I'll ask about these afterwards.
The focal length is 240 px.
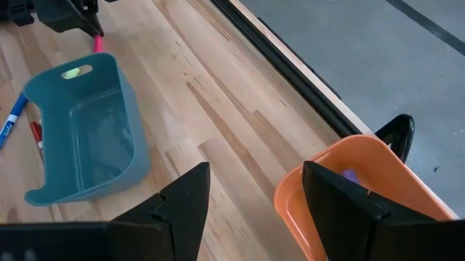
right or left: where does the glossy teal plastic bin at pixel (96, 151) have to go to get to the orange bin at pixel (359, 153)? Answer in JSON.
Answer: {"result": "right"}
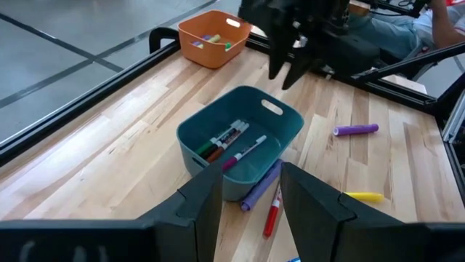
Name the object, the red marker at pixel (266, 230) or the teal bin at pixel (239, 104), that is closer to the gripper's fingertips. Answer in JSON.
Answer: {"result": "red marker"}
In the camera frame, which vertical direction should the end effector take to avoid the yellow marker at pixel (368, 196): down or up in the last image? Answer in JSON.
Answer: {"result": "up"}
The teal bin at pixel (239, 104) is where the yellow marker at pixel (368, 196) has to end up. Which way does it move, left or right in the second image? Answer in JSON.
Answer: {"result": "left"}
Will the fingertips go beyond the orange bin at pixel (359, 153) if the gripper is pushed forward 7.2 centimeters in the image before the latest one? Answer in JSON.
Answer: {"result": false}
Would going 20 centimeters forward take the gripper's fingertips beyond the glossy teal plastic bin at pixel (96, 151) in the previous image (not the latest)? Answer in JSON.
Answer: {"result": false}
